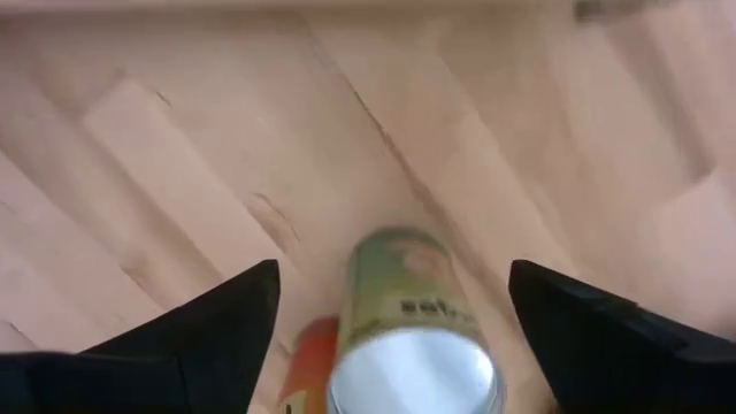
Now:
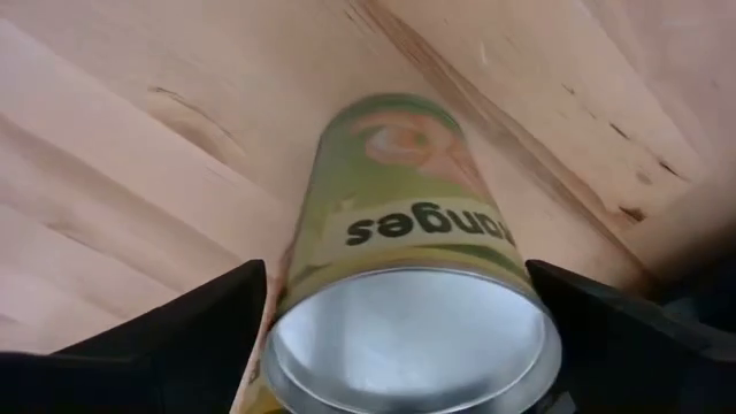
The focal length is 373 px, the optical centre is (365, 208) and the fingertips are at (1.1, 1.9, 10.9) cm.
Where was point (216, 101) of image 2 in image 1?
[295, 211]
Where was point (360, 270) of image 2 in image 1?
[408, 328]
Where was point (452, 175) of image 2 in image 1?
[451, 286]
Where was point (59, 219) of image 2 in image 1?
[136, 266]
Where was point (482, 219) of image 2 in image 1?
[467, 316]
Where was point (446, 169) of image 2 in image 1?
[447, 282]
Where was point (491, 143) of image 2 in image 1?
[469, 273]
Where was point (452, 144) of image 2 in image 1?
[448, 268]
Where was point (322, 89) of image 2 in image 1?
[365, 214]
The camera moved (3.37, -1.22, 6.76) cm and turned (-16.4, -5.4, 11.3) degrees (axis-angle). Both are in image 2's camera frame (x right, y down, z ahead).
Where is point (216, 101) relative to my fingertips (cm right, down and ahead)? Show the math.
In image 1: (295, 211)
Lens distortion: small
Without the rotation = (295, 211) rotated by (16.4, 5.4, -11.3) degrees = (320, 114)
Shift in x = 320 − 216 = 104 px
Pixels from centre = 320 − 365 = -45 px
Depth = (focal length × move right − pixels from centre × move ahead) ÷ shift = (373 × 3.37 − (-45) × 6.76) ÷ 104 = (1257.01 − (-304.2)) ÷ 104 = 1561.21 ÷ 104 = 15.0 cm
Right of the camera = (x − centre x) × depth ÷ focal length = (216 − 365) × 15.0 ÷ 373 = -6.0 cm
Down from the camera = (y − centre y) × depth ÷ focal length = (101 − 208) × 15.0 ÷ 373 = -4.3 cm
Offset = (right, down, depth) − fingertips = (-6.0, -4.3, 15.0) − (1.1, 1.9, 10.9) = (-7.1, -6.2, 4.1) cm
Between the fingers? no
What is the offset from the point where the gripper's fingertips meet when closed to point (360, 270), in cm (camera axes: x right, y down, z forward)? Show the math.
In image 1: (408, 328)
Lens distortion: small
Without the rotation = (408, 328) rotated by (16.4, 5.4, -11.3) degrees = (453, 205)
Shift in x = 453 − 360 = 93 px
Pixels from centre = 453 − 365 = 88 px
Depth = (focal length × move right − pixels from centre × move ahead) ÷ shift = (373 × 3.37 − 88 × 6.76) ÷ 93 = (1257.01 − 594.88) ÷ 93 = 662.13 ÷ 93 = 7.1 cm
Right of the camera = (x − centre x) × depth ÷ focal length = (360 − 365) × 7.1 ÷ 373 = -0.1 cm
Down from the camera = (y − centre y) × depth ÷ focal length = (270 − 208) × 7.1 ÷ 373 = 1.2 cm
Offset = (right, down, depth) − fingertips = (-0.1, 1.2, 7.1) − (1.1, 1.9, 10.9) = (-1.2, -0.7, -3.8) cm
Between the fingers? no
